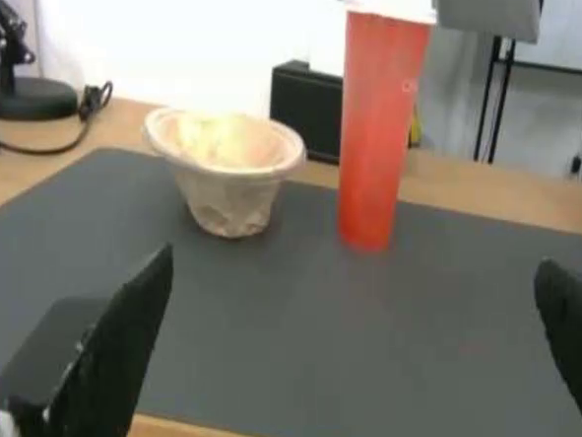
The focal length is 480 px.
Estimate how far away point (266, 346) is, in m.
0.335
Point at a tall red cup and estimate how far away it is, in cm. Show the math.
Position in the image: (384, 44)
Opposite edges: (341, 126), (407, 139)
Span in the image = √((407 - 341)² + (139 - 126)²) = 67 px
Physical span ≈ 6.3 cm
Depth = focal length × physical span / span in the image = 480 × 6.3 / 67 = 45.1 cm
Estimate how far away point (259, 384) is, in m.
0.303
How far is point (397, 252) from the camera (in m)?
0.495
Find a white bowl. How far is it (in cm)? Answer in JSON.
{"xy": [246, 175], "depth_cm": 40.0}
